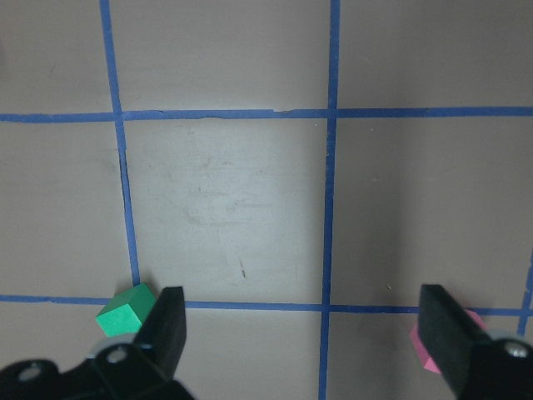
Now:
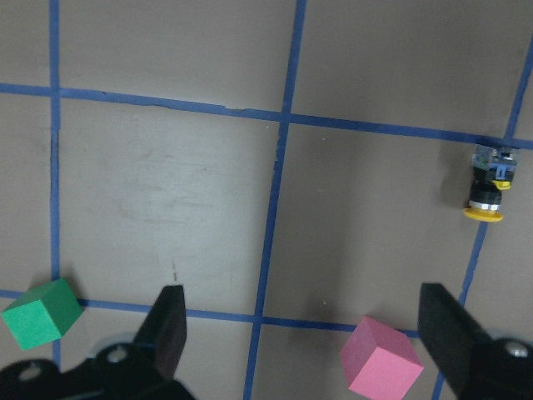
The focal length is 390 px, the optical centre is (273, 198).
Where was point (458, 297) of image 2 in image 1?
[526, 270]
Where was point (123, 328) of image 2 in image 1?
[201, 325]
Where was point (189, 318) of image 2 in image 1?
[260, 311]
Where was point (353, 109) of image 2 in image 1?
[399, 96]
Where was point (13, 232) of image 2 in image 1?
[96, 247]
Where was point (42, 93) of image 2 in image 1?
[107, 119]
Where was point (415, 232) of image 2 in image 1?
[474, 210]
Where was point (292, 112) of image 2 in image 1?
[338, 107]
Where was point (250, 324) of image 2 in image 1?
[319, 313]
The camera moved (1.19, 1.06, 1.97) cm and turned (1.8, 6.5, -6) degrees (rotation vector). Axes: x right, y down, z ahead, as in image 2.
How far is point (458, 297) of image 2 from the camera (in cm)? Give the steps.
In image 1: (526, 270)
Lens distortion: small
Without the rotation = (526, 270) rotated by (-1.8, -6.5, 6) degrees = (460, 300)
Disparity in y = 300 - 297 = 3 px, too small to triangulate
Estimated depth ~ 46.1 cm
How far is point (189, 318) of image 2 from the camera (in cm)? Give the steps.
In image 1: (260, 311)
Lens distortion: small
Without the rotation = (260, 311) rotated by (-1.8, -6.5, 6) degrees = (202, 321)
Disparity in x = 202 - 189 = 13 px
Pixels from centre = 202 - 273 = -71 px
Depth = (focal length * move right - pixels from centre * move ahead) / disparity = (390 * 1.19 - (-71) * 1.97) / 13 = (464.1 - (-139.87)) / 13 = 603.97 / 13 = 46.5 cm
